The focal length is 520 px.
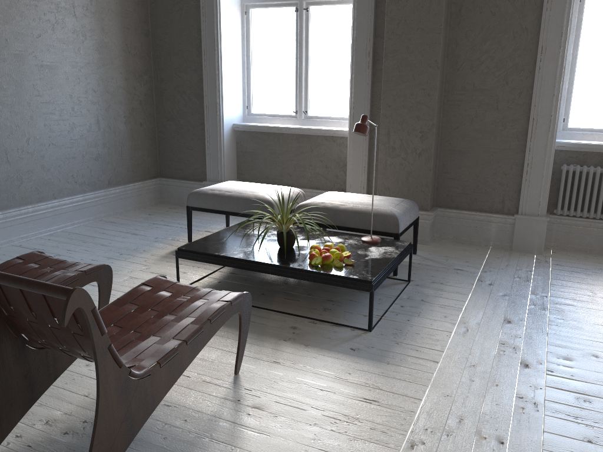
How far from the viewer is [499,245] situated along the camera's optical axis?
174 inches

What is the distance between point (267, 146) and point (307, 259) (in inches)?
99.7

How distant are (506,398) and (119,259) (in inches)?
115

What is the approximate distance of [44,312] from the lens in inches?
67.1

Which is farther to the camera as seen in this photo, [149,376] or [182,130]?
[182,130]

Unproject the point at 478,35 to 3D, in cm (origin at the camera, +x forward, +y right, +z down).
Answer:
(413, 122, -151)

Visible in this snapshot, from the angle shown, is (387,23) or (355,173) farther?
(355,173)

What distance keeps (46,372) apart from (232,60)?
396cm

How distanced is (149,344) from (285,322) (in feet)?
3.42

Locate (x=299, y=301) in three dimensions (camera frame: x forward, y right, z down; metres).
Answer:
(3.24, -0.15, 0.47)

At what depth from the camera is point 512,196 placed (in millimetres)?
4310

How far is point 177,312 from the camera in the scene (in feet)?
7.34

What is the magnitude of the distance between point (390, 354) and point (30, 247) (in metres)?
3.12

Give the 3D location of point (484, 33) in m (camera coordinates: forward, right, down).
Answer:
(4.12, 1.27, -1.52)

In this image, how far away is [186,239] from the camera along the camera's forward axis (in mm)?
4482

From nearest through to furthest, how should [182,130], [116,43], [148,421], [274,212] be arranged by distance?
[148,421] → [274,212] → [116,43] → [182,130]

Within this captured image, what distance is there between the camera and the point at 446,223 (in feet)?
15.0

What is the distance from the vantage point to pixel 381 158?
4.48 meters

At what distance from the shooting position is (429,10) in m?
4.05

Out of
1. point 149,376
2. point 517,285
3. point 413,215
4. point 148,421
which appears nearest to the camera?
point 149,376

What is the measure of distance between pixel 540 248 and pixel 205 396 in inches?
122

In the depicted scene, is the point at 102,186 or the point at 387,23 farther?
the point at 102,186

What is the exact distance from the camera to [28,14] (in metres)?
4.14
